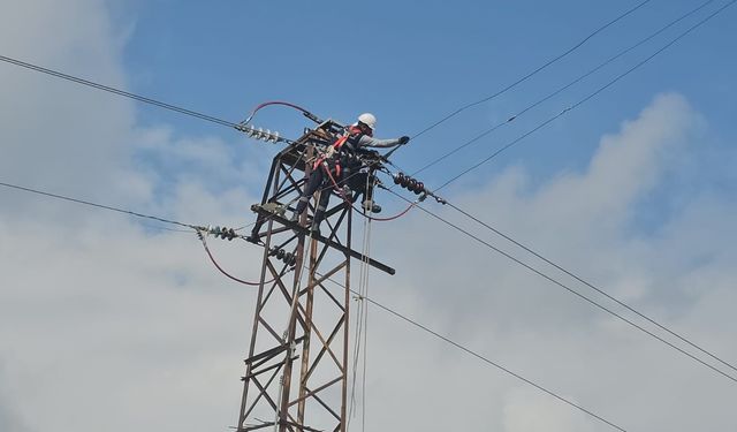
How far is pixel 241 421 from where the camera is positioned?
19.9 metres

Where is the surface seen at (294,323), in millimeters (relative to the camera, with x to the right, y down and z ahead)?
(-1418, 2044, 20469)

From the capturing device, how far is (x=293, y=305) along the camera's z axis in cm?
2052

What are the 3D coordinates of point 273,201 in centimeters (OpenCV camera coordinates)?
(-198, -31, 2231)

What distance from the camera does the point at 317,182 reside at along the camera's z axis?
21844mm

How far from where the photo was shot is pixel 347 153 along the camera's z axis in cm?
2189

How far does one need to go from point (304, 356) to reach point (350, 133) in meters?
4.64

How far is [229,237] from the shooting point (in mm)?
22594

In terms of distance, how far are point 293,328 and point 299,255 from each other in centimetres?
158

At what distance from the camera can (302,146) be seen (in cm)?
2267

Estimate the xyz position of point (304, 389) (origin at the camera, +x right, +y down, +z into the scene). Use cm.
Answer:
(-121, 330, 2034)

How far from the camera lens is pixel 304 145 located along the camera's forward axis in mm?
22531

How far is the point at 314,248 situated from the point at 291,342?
245cm

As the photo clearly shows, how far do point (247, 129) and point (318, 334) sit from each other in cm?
437

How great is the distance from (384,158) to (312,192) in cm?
162

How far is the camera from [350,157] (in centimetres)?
2189

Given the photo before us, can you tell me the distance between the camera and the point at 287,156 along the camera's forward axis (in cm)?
2261
